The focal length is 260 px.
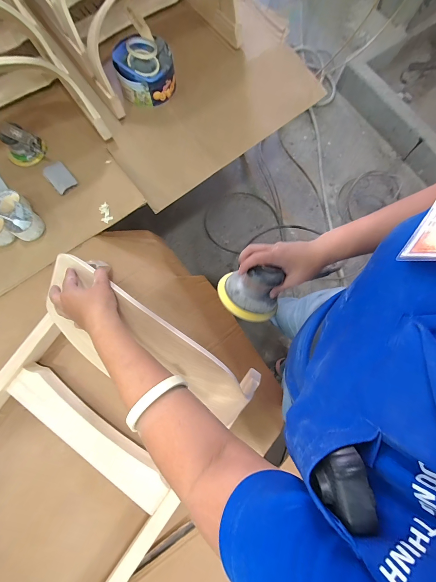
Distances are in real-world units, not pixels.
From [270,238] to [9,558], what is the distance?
141.8 cm

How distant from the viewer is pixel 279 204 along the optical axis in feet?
4.78

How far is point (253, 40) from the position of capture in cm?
98.8

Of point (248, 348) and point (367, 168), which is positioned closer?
point (248, 348)

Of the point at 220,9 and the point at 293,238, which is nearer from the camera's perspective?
the point at 220,9

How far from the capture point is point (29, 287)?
2.282 ft

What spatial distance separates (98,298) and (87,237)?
0.48 metres

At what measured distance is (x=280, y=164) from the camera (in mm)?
1465

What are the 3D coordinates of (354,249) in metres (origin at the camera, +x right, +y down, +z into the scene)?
(0.214, -0.066, 0.405)

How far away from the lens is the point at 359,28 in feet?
4.95

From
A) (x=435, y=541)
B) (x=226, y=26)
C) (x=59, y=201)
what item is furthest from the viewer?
(x=226, y=26)

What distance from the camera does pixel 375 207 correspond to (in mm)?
1473

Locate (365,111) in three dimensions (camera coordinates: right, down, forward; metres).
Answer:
(0.863, -1.051, 1.509)

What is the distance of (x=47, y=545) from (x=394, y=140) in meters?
2.22

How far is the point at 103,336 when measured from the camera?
33.5cm

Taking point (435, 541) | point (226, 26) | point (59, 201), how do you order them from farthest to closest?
point (226, 26)
point (59, 201)
point (435, 541)

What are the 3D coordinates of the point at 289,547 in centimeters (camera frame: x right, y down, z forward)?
(4.9, 17.6, 17.7)

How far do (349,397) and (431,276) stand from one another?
115 millimetres

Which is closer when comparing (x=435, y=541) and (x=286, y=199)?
(x=435, y=541)

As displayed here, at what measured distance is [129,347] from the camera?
1.082 ft

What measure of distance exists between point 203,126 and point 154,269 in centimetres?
55.2

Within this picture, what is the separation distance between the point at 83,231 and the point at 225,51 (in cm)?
82.6

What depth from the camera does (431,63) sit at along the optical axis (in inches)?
61.69
